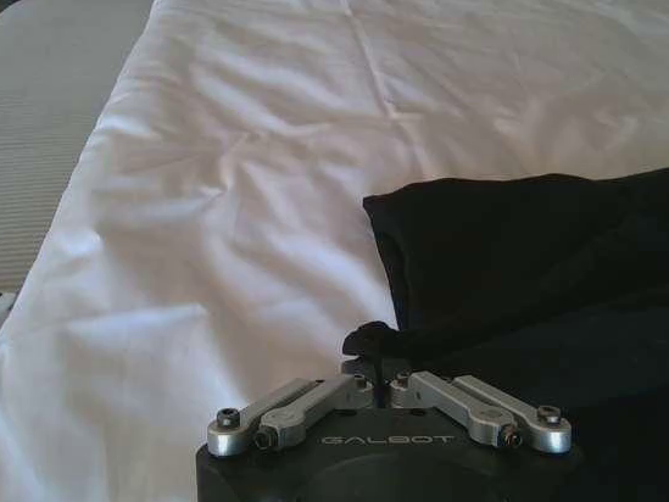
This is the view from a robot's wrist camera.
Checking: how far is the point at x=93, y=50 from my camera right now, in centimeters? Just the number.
103.7
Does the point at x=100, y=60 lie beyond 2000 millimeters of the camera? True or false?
false
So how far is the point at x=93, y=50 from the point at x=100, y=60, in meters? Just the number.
0.061
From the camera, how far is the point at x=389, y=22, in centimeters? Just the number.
64.4
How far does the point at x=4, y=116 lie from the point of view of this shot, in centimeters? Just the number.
82.1
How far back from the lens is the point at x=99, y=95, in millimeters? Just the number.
886
